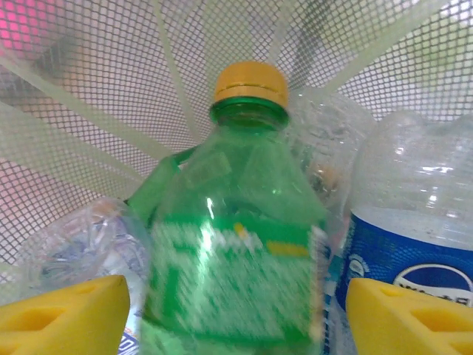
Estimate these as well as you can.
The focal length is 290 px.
How far is the blue-labelled bottle at pixel <414, 259> from where the fingertips are, in centimeters? Just the number. -> 6.7
The gripper should point straight at the blurred green bottle at pixel <236, 244>. How far must it move in each in-plane direction, in centimeters? Just the number. Count right and down as positive. -> [+0.0, -2.4]
